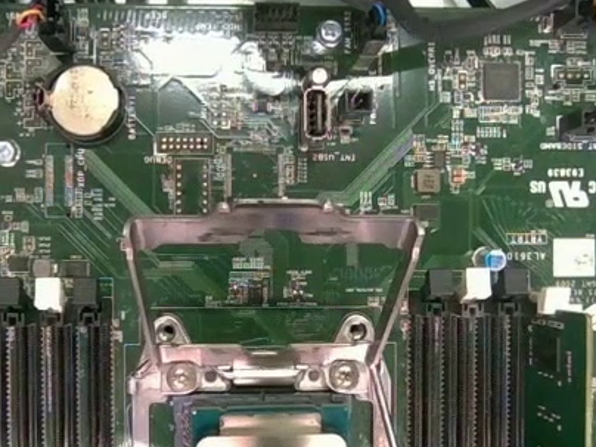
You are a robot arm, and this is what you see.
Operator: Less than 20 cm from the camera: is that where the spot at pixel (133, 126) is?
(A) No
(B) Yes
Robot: (B)
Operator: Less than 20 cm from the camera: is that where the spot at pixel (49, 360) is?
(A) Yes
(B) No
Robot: (A)
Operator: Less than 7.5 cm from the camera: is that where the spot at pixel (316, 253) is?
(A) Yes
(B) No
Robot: (B)
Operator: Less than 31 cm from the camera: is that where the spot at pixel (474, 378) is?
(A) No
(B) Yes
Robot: (B)
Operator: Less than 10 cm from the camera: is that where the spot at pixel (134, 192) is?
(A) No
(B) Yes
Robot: (A)
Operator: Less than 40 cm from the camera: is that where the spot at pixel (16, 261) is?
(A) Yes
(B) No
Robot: (A)
